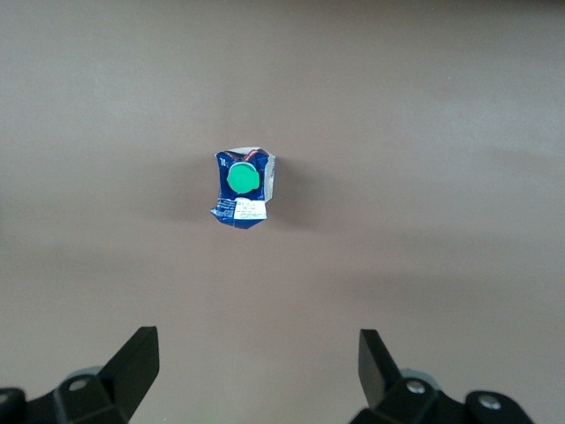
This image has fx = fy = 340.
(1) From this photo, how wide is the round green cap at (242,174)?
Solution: About 3.5 centimetres, judging by the image.
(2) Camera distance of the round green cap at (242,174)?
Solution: Roughly 37.1 centimetres from the viewpoint.
